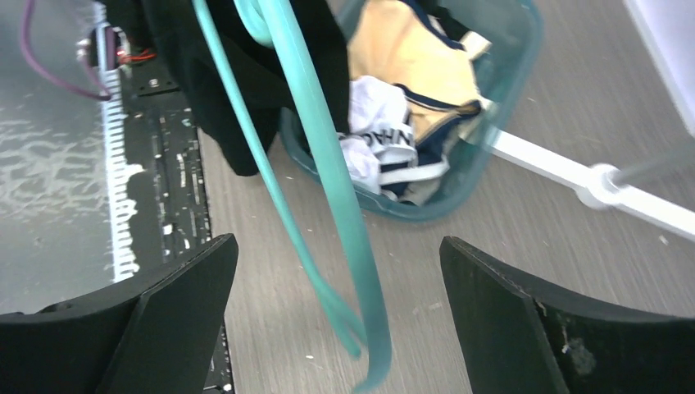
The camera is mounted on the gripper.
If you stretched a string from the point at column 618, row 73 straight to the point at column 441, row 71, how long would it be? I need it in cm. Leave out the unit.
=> 32.3
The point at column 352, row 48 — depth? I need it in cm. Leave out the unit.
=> 44.5
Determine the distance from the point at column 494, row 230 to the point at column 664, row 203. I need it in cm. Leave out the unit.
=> 22.8
